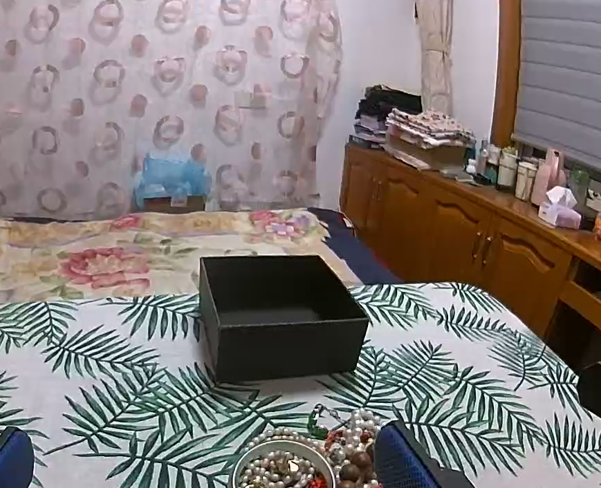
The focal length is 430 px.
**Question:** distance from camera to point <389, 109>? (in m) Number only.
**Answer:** 2.16

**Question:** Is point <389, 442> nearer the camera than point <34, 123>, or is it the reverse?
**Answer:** point <389, 442>

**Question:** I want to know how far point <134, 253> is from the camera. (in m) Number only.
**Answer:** 1.23

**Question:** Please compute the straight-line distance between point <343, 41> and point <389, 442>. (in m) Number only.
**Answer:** 2.45

